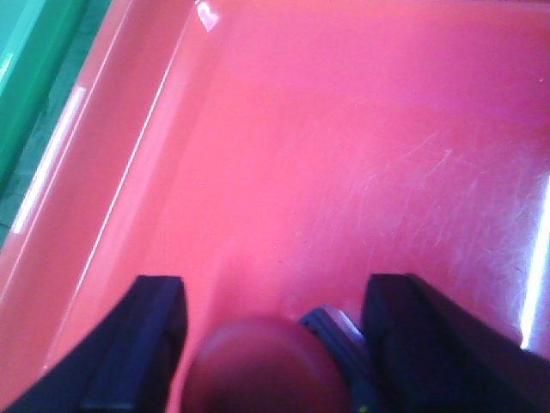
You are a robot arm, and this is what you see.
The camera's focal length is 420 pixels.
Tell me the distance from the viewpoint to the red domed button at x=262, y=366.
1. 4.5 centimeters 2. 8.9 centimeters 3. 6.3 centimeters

2

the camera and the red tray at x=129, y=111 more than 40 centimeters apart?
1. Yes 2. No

2

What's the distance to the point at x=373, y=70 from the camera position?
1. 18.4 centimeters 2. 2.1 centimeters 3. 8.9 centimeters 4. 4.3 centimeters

1

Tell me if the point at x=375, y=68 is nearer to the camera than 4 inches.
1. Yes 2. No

2

